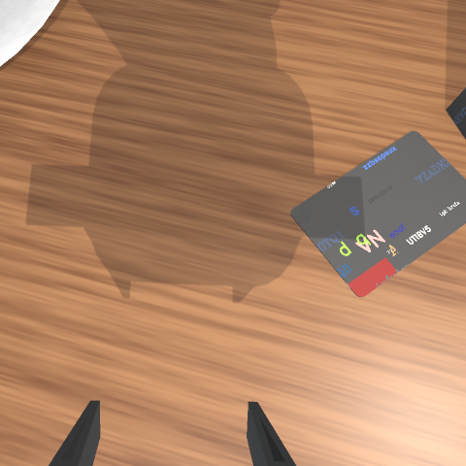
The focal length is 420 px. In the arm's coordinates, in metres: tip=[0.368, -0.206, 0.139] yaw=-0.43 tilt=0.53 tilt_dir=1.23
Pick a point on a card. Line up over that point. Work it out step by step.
Card: pixel (387, 212)
Going straight down, the gripper lands at: (181, 408)
Offset right in the image ≈ 0.103 m
Offset up in the image ≈ 0.091 m
Image right, in the arm's axes = (cos(yaw), sin(yaw)) = (cos(-0.43), sin(-0.43)) = (0.909, -0.417)
Image up, in the arm's axes = (-sin(yaw), cos(yaw)) = (0.417, 0.909)
Move = offset right · image right + offset up · image up = 0.103 · (0.909, -0.417) + 0.091 · (0.417, 0.909) = (0.132, 0.040) m
Target = tip + move = (0.368, -0.206) + (0.132, 0.040) = (0.500, -0.166) m
Length of the move = √(0.132² + 0.040²) = 0.138 m
Already lined up (within 0.02 m)? 0.138 ≥ 0.02, so no
